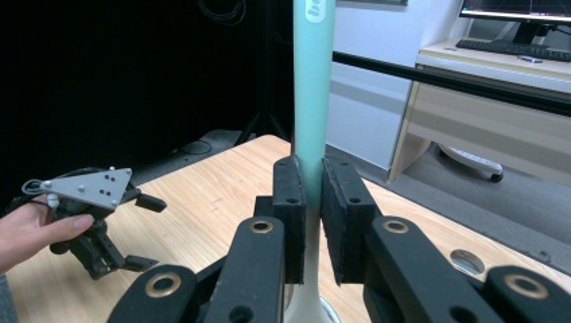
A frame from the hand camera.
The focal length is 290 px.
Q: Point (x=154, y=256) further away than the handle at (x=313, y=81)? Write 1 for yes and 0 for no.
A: 1
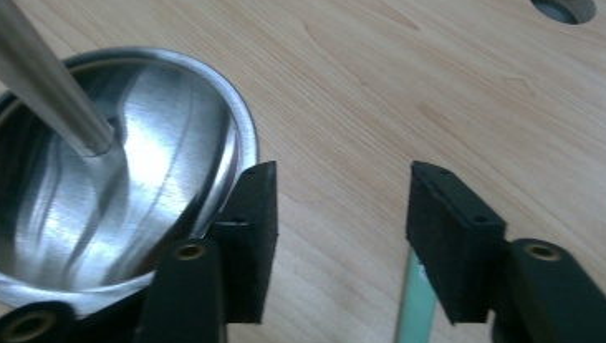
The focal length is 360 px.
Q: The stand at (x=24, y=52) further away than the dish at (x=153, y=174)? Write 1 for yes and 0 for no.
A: 0
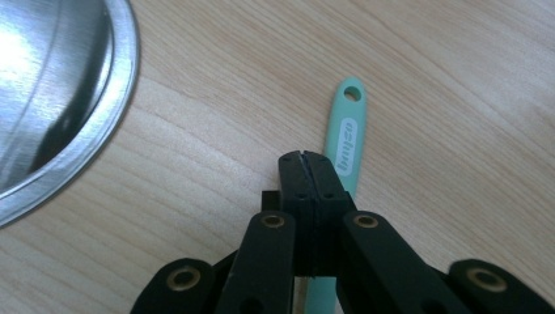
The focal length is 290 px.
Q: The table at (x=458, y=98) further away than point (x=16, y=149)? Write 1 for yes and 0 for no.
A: 1
